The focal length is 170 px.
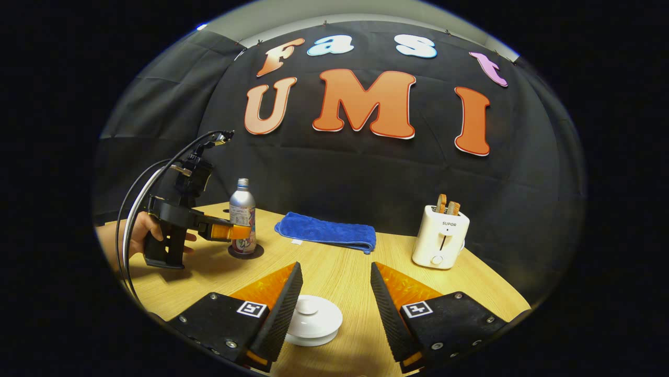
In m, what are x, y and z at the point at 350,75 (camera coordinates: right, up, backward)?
(0.054, 0.503, -0.474)

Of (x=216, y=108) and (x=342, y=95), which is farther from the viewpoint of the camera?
(x=216, y=108)

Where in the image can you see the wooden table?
[470,283]

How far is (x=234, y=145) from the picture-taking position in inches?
26.48

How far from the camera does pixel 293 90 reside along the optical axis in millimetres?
544

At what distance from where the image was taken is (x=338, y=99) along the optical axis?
0.510m

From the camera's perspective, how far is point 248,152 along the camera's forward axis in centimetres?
65.6

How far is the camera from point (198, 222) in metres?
0.190

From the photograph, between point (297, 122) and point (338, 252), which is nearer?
point (338, 252)

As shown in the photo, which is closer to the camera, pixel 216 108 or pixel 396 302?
pixel 396 302

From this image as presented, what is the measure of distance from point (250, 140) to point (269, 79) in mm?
362

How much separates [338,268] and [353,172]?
357 mm

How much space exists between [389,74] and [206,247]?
0.859 meters

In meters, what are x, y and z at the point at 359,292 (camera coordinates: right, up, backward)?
(0.045, -0.220, -0.267)

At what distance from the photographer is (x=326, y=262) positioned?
0.382 metres

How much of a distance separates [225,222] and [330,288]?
0.241 metres

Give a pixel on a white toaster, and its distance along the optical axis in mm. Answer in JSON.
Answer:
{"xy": [440, 242], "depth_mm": 329}

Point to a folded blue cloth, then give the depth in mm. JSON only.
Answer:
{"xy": [325, 232], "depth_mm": 539}

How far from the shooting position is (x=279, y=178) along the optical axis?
0.646m

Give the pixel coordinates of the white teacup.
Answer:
(312, 319)

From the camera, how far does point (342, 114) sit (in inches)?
20.60
